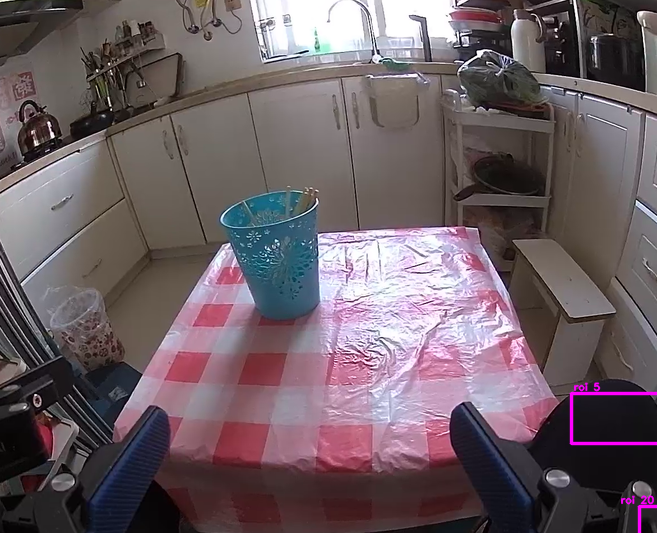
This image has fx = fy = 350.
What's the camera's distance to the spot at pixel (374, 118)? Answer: 1235 mm
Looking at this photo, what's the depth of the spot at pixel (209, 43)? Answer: 1560 mm
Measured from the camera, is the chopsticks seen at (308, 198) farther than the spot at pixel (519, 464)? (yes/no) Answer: Yes
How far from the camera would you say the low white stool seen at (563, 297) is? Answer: 714 mm
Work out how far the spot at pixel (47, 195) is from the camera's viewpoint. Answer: 1011 mm
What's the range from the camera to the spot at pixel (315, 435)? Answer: 325 mm
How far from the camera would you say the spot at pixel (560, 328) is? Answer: 694 mm
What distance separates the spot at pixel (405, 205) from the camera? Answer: 1418 mm
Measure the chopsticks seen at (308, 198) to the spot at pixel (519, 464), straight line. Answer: 435 mm
